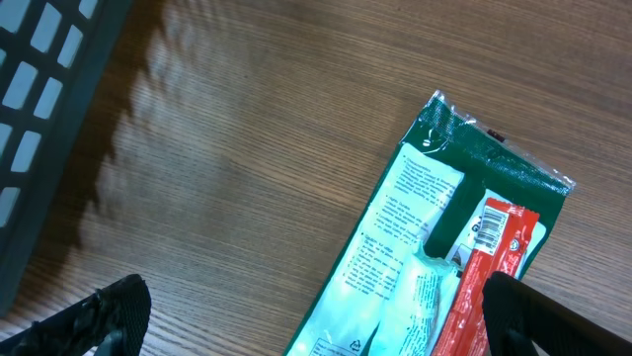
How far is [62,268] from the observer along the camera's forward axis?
0.244m

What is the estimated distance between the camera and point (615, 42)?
27.1cm

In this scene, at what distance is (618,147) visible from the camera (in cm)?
26.3

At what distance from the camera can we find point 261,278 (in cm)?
24.6

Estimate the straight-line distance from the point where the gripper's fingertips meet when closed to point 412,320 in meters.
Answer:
0.140

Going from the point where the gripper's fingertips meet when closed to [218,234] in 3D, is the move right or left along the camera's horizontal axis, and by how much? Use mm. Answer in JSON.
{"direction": "left", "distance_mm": 77}

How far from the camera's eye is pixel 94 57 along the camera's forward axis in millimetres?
244

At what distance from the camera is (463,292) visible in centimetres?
21.1

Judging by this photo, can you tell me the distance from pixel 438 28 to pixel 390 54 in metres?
0.049

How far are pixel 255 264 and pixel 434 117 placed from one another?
0.180 metres

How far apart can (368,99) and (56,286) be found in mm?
284

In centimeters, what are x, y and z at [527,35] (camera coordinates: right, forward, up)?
(17.8, 27.1, 12.4)

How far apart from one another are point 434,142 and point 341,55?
0.342 ft

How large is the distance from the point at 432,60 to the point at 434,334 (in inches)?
8.24

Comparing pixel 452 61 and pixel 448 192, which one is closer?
pixel 448 192

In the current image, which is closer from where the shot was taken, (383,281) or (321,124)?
(383,281)

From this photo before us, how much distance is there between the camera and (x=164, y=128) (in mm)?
256

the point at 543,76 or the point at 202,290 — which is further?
the point at 543,76

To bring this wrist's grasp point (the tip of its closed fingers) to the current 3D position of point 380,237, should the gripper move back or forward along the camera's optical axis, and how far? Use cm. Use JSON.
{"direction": "forward", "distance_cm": 13.8}

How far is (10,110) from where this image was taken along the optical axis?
19.1cm

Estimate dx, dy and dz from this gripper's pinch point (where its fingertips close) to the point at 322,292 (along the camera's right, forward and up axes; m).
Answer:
(0.004, 0.135, -0.047)

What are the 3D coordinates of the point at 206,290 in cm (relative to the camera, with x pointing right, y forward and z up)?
(-8.6, 24.5, -8.4)

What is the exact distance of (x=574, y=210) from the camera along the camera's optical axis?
0.843 feet

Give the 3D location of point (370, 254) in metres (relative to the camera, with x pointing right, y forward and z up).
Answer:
(0.038, 0.231, -0.054)

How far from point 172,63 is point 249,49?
0.064m
